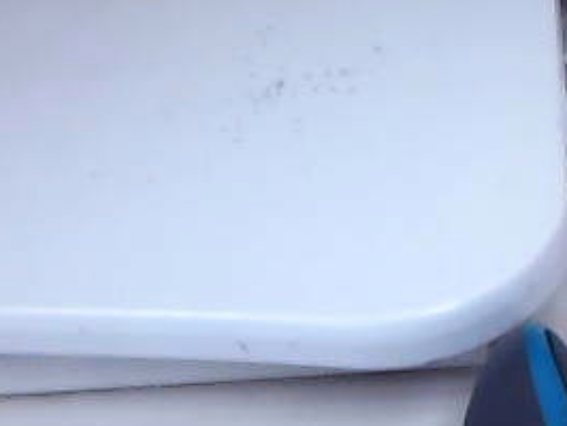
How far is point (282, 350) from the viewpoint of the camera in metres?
0.257

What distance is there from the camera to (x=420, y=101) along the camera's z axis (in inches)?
13.12

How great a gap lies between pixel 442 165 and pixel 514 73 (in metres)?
0.058

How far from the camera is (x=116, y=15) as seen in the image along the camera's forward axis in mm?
447

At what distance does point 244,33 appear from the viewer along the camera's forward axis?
15.95 inches

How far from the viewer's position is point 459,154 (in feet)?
0.986

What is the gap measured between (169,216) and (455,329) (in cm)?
10.6

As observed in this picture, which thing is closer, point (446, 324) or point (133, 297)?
point (446, 324)

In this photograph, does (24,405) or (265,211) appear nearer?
(265,211)

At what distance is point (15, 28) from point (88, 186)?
0.495 ft

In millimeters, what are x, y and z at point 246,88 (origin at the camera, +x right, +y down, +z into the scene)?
(-13, -45, 368)

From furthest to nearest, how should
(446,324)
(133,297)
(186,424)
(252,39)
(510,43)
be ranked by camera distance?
(252,39) > (510,43) > (186,424) > (133,297) > (446,324)

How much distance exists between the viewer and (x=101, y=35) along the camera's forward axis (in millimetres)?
433

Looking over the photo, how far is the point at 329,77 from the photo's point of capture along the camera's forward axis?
36.0 cm

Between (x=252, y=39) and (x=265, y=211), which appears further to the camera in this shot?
(x=252, y=39)

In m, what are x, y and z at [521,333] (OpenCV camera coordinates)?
(0.059, 0.030, 0.235)

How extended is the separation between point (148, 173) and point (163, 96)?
5.2 centimetres

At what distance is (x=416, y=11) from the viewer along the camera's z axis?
0.389m

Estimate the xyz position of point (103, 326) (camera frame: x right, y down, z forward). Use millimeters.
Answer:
(-49, 31, 275)

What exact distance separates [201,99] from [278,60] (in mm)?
34

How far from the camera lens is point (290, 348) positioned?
256 millimetres

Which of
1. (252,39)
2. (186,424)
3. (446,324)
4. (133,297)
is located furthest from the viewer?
(252,39)

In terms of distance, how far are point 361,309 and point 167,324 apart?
0.054 m
